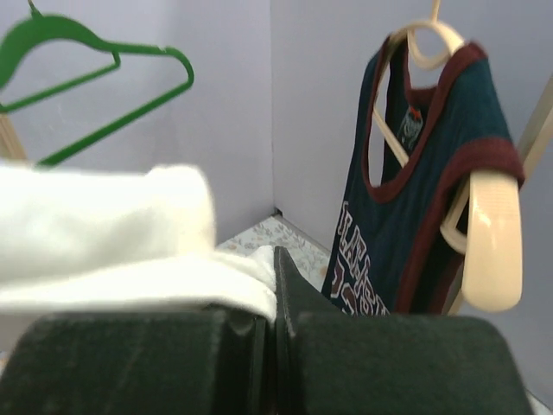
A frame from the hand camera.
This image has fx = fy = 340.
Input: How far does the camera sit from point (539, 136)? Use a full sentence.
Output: The picture puts point (539, 136) at a depth of 321 mm.
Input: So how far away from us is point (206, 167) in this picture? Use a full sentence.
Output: The estimated depth of point (206, 167) from the camera is 750 mm.
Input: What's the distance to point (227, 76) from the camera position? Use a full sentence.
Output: The camera sees point (227, 76) at a depth of 681 mm.
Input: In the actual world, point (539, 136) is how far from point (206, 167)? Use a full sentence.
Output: Point (539, 136) and point (206, 167) are 593 mm apart.
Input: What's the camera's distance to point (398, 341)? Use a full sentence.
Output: Judging by eye, point (398, 341) is 32 mm from the camera.
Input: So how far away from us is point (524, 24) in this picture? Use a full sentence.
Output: In camera coordinates, point (524, 24) has a depth of 396 mm.
